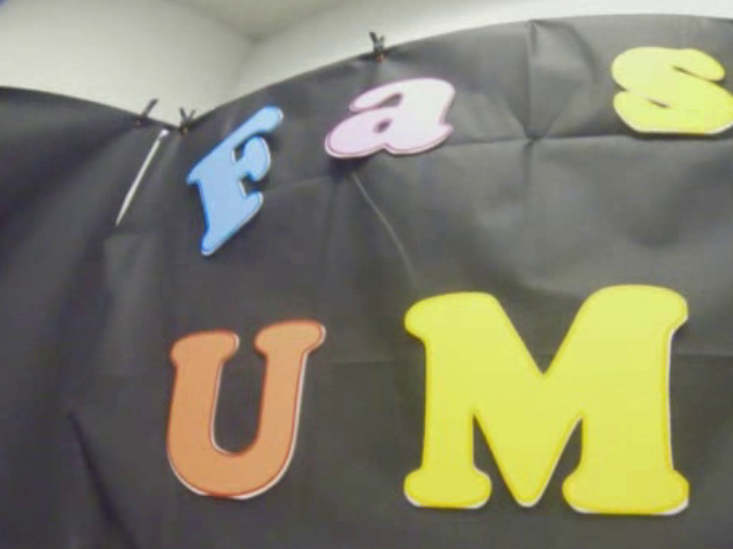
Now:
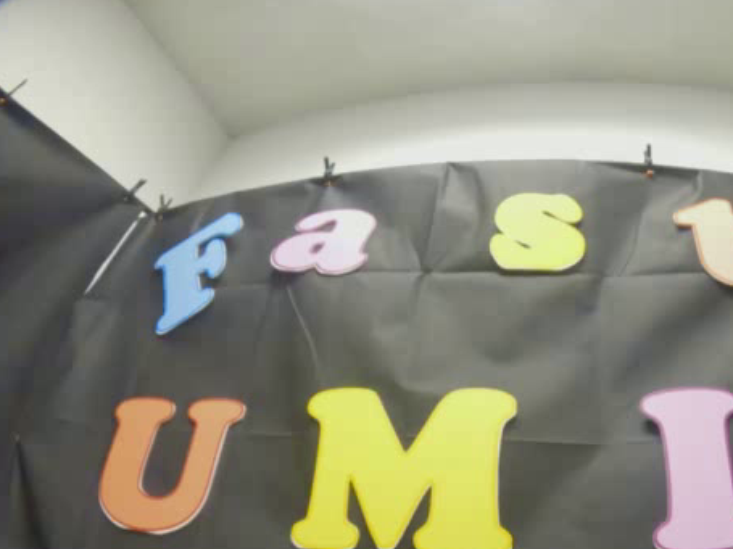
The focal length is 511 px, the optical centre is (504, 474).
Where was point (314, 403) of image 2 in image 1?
[413, 316]
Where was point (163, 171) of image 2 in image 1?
[178, 87]
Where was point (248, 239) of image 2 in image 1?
[294, 131]
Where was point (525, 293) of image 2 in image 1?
[672, 161]
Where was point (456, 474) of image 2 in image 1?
[613, 399]
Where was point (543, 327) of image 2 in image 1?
[703, 204]
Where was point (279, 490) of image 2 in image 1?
[383, 432]
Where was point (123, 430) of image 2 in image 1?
[182, 376]
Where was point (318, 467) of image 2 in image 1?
[429, 399]
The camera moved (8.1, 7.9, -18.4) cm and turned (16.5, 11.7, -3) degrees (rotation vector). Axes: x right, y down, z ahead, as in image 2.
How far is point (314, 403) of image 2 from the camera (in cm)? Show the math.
Same point in image 1: (413, 316)
Lens distortion: too large to triangulate
Depth ≈ 82.7 cm
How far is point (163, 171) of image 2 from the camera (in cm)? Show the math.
Same point in image 1: (178, 87)
Lens distortion: too large to triangulate
Depth ≈ 125.8 cm
